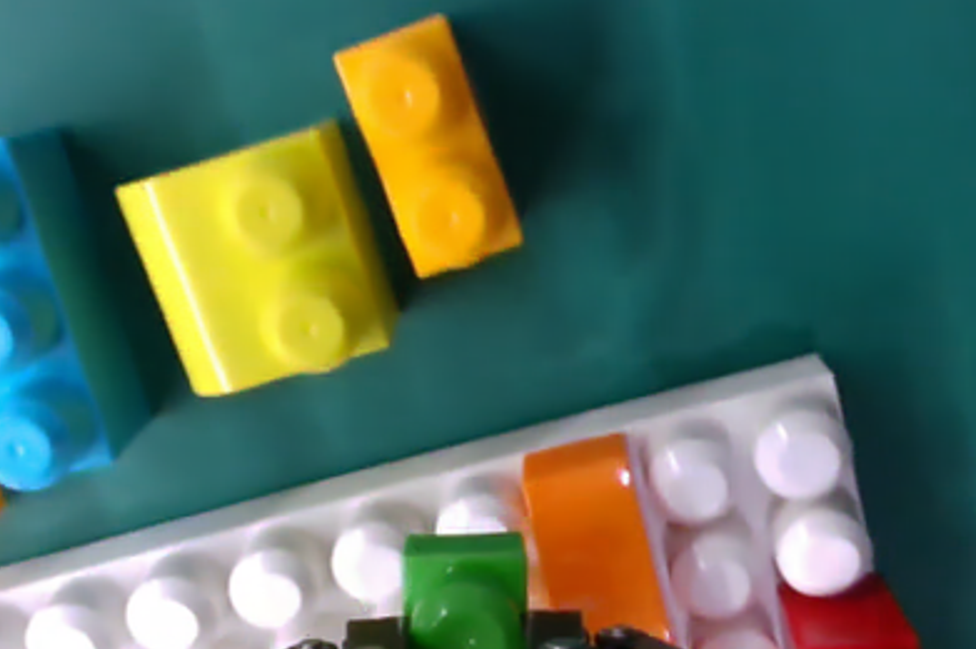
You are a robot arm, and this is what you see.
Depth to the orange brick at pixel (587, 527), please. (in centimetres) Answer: That's 32.3 cm.
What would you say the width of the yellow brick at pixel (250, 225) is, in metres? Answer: Around 0.062 m across.
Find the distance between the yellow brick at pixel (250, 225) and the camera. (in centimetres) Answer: Approximately 29.0 cm.
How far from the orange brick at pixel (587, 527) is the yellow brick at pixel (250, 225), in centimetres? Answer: Roughly 12.7 cm.
